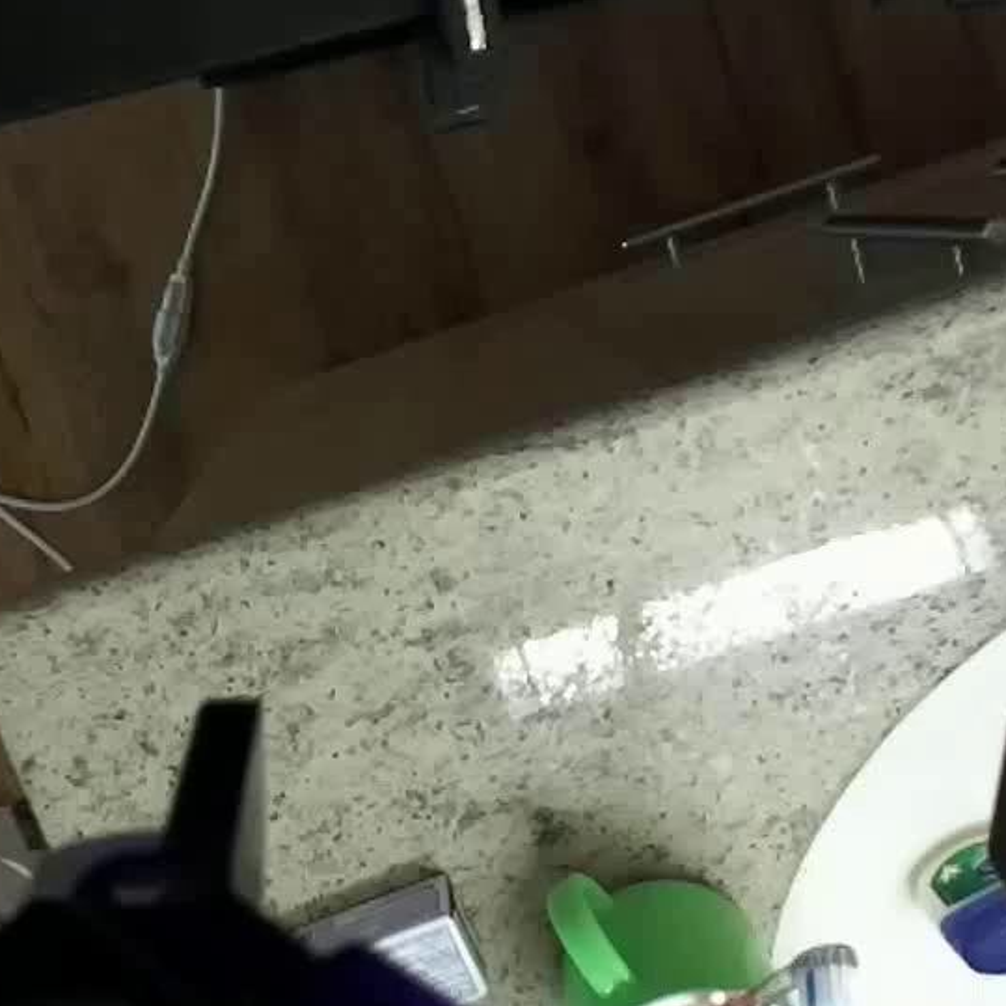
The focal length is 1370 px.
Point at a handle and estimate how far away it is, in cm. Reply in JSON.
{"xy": [578, 900], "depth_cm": 43.8}
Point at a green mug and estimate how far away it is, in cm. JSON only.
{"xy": [662, 947], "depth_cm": 44.3}
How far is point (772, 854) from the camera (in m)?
0.492
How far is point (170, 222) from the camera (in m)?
1.190
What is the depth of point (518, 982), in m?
0.508
